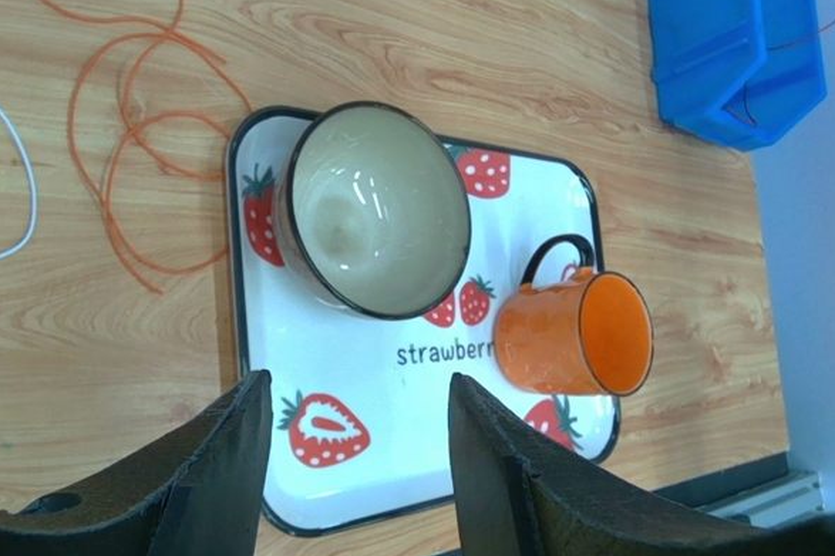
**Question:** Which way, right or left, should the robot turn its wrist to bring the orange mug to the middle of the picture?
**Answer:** right

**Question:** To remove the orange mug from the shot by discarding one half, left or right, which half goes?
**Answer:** right

